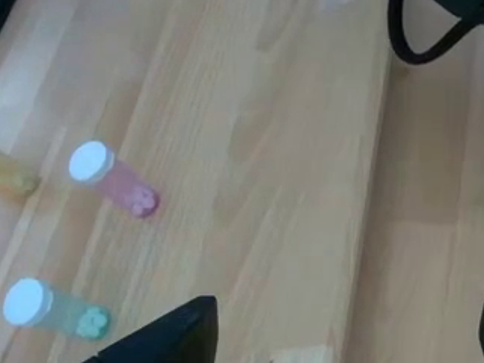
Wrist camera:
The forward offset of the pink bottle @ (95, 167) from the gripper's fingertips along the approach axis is 19.2 cm.
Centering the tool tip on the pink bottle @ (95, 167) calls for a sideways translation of 13.5 cm left.
